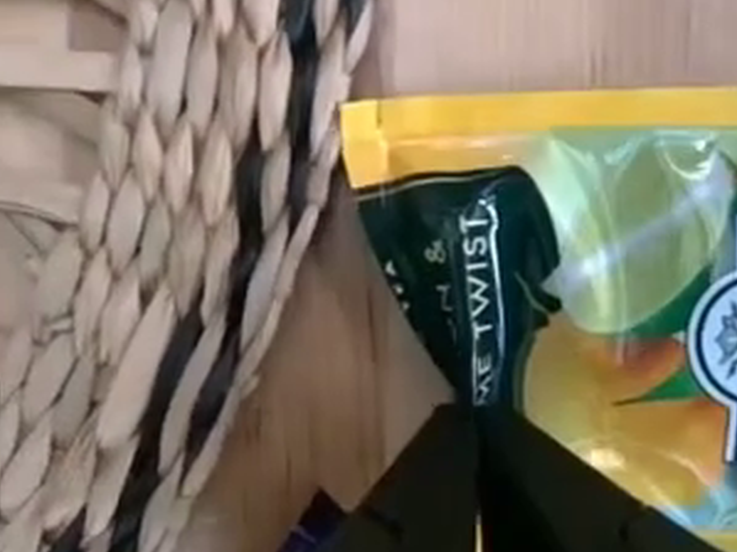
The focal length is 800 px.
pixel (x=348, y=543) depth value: 7 cm
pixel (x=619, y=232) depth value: 10 cm
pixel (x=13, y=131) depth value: 11 cm
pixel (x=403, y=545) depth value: 7 cm
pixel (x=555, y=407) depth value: 10 cm
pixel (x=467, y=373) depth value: 10 cm
